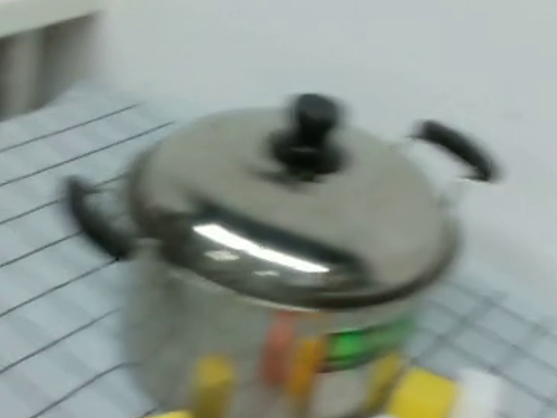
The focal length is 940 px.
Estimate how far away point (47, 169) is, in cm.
85.2
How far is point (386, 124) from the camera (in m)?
0.820
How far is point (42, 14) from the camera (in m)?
1.000
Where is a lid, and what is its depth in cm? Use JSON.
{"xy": [293, 208], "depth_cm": 54.7}
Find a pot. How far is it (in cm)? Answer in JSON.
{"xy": [285, 242], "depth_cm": 53.0}
